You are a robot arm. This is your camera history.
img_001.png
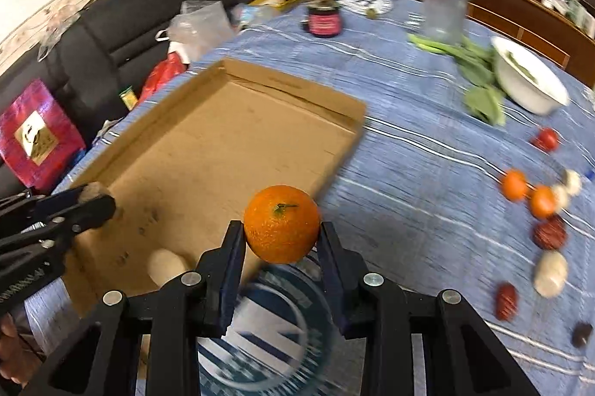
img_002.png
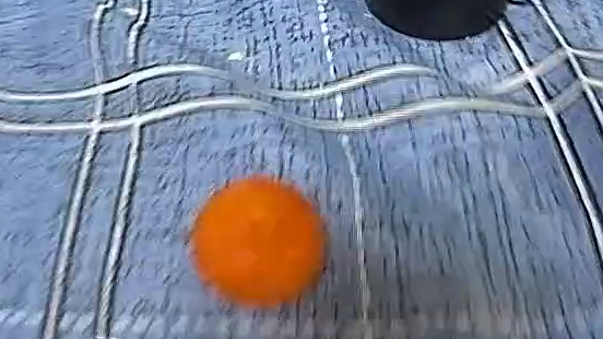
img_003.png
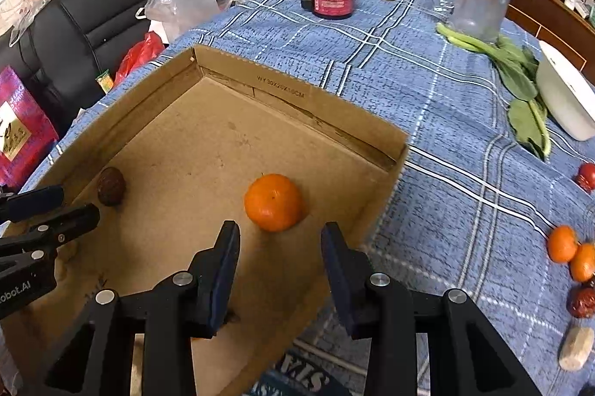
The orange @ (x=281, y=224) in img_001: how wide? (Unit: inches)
approximately 1.3 inches
